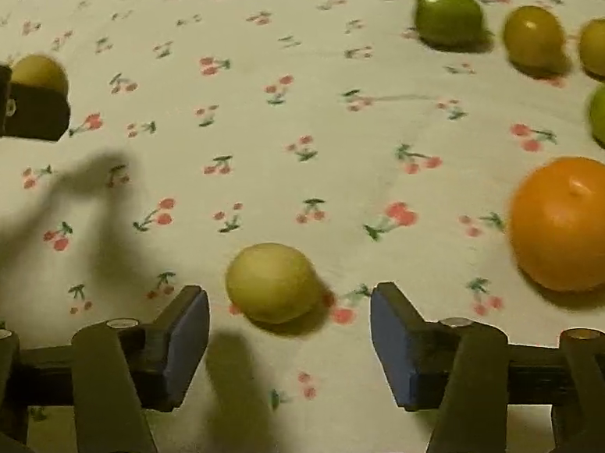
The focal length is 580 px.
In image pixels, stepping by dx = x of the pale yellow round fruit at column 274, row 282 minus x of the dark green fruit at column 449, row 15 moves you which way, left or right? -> left
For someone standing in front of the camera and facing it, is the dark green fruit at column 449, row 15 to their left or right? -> left
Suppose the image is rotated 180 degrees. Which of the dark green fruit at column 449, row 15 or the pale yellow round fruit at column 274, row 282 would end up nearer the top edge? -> the pale yellow round fruit
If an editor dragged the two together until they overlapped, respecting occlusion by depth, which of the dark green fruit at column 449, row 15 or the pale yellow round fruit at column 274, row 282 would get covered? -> the dark green fruit
